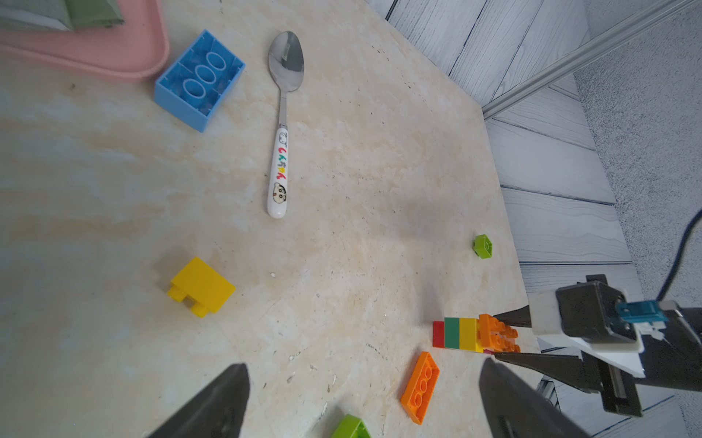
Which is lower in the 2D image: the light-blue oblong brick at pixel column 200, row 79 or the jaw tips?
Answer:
The jaw tips are lower in the 2D image.
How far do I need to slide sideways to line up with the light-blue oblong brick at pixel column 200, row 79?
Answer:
For the light-blue oblong brick at pixel column 200, row 79: 0.112 m left.
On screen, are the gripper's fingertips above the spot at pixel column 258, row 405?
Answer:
Yes.
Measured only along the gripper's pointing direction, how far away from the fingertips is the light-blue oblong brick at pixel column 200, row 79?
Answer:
0.138 m more.
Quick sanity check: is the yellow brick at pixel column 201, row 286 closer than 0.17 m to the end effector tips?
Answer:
Yes.
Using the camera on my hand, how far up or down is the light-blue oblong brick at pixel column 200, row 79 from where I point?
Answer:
0.100 m up in the tool frame.
